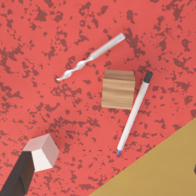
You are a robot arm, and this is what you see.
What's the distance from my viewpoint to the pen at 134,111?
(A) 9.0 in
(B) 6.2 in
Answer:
(A)
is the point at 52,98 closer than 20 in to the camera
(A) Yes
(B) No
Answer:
(A)
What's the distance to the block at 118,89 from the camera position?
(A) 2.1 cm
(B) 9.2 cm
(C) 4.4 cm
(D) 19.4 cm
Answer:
(D)
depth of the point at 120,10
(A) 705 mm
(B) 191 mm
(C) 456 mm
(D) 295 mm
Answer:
(B)
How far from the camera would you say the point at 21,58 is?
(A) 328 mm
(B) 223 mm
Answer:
(B)
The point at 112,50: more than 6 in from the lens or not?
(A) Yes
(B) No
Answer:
(A)
